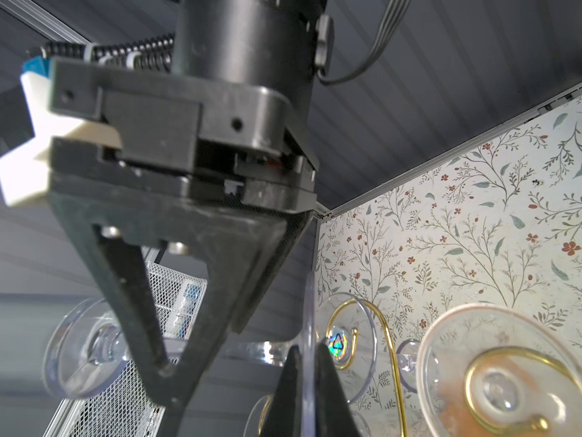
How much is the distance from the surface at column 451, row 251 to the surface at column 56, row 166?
roughly 55.9 centimetres
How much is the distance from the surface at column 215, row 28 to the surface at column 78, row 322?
roughly 13.2 centimetres
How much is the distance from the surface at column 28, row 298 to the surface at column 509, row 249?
roughly 57.6 centimetres
